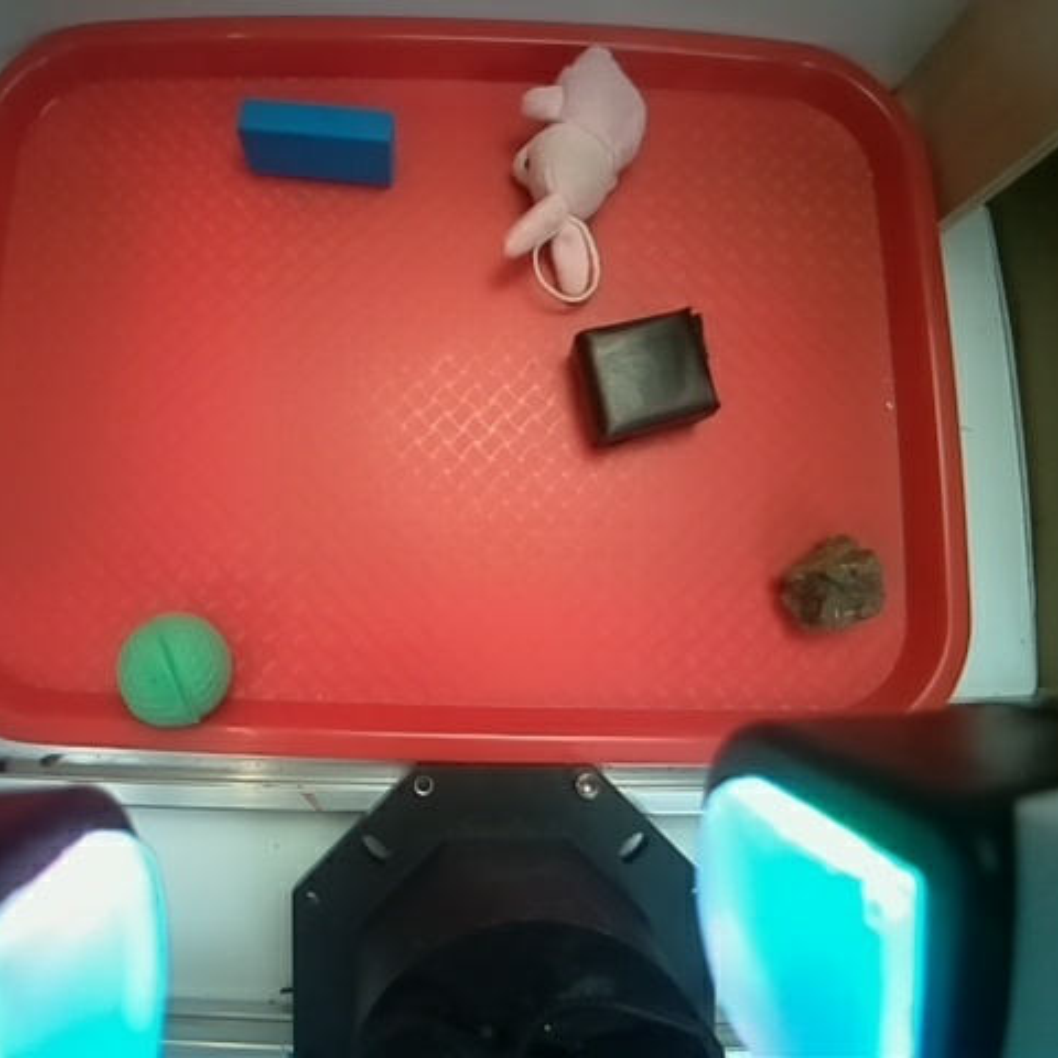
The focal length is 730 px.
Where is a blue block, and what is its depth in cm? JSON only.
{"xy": [318, 139], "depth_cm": 27.8}
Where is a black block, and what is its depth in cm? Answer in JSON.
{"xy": [649, 375], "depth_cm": 27.5}
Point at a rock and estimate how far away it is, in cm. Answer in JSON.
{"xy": [832, 583], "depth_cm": 26.8}
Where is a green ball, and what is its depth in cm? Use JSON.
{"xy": [175, 664], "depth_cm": 24.9}
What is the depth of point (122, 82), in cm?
30.1
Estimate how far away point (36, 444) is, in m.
0.286
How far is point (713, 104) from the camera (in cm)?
30.9
